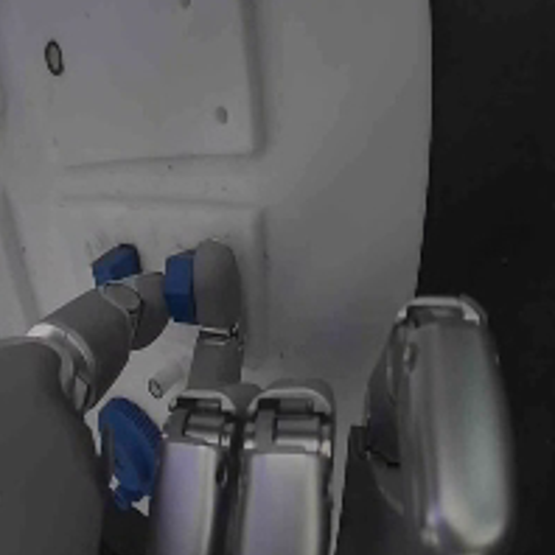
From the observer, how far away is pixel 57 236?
0.193 metres

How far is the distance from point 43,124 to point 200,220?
3.60 inches

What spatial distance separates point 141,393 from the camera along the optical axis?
209 mm

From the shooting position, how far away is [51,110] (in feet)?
0.485

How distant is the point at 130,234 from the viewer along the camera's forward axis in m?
0.153

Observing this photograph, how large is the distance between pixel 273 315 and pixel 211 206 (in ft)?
0.130

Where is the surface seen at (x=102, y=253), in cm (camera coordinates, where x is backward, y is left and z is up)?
(-16.7, 8.1, 1.1)

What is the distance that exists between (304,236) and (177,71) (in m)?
0.059

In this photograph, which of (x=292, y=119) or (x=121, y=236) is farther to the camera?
(x=121, y=236)

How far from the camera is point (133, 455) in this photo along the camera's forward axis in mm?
207

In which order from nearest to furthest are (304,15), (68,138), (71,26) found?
(304,15) < (71,26) < (68,138)

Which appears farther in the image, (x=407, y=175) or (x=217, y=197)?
(x=217, y=197)

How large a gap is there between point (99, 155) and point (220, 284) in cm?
7.2

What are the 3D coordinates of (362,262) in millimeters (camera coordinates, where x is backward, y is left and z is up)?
(-124, -27, 4)

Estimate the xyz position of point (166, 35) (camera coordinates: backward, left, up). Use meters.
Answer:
(-0.114, 0.031, 0.064)

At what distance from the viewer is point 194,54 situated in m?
0.113

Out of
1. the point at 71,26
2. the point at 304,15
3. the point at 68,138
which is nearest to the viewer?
the point at 304,15

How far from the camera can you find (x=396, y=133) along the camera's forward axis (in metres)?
0.107

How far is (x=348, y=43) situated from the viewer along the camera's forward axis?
103mm

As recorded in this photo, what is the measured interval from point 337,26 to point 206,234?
7.0 cm

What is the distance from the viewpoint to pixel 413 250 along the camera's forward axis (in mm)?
116

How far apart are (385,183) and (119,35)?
0.096 m

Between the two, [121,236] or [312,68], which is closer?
[312,68]
